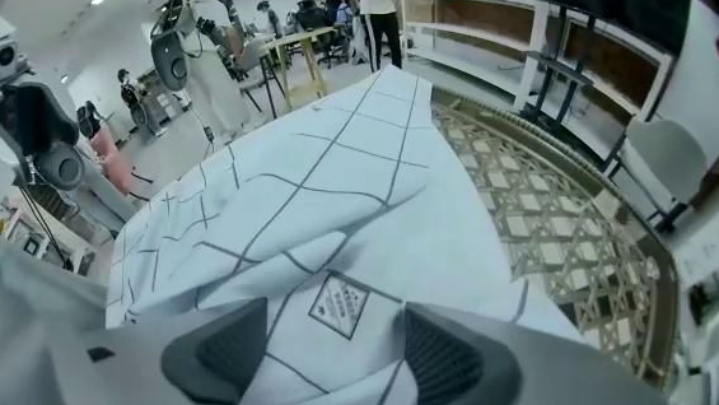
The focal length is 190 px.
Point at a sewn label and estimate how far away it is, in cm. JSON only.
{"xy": [342, 303], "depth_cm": 12.9}
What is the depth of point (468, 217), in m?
0.149
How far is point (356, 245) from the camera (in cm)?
15.4
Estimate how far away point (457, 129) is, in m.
0.221
